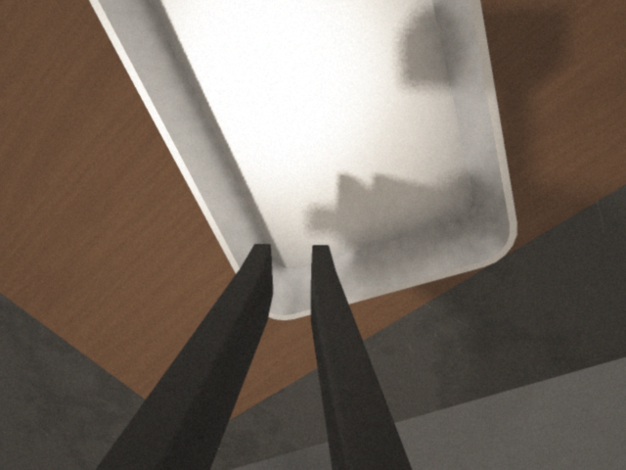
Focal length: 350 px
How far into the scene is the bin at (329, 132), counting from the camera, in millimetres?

~239 mm

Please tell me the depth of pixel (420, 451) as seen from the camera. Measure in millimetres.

~1581 mm

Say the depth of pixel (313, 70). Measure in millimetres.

~224 mm

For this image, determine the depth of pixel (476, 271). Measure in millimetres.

~279 mm

